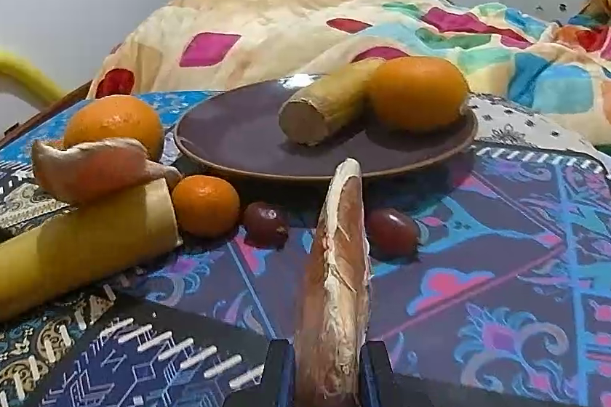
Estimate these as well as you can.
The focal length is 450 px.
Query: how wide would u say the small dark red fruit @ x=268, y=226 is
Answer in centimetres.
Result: That'd be about 2.2 centimetres.
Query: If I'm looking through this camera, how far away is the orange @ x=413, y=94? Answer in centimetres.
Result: Somewhere near 25.9 centimetres.
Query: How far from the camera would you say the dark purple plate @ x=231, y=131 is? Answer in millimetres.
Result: About 301 millimetres from the camera.
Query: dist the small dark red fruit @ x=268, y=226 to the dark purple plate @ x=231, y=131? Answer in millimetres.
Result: 126 millimetres or so.
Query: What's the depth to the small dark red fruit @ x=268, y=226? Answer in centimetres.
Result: Looks like 20.5 centimetres.
